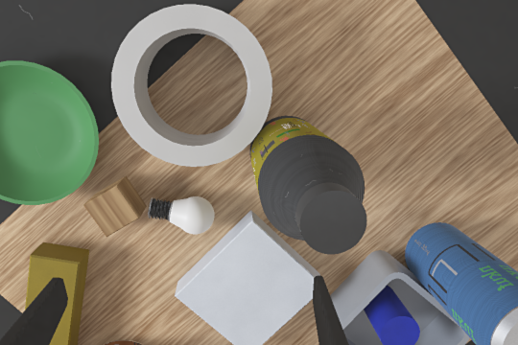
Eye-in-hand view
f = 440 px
Operator: Which way to the box at <248, 283> from the tool tip, left or right?
Robot: Right.
Operator: Which way is the cylinder at <391, 319> from the fingertips, left or right, and how far? No need to be exact. Don't use digits.
Robot: Five inches to the right.
Operator: Would you say the can at <482, 289> is left or right of the gripper?
Robot: Right.
Operator: How far ahead of your fingertips is the bowl at <23, 132>, counting only the way the gripper faces? No need to be exact. Don't use digits.
Robot: Seven inches.
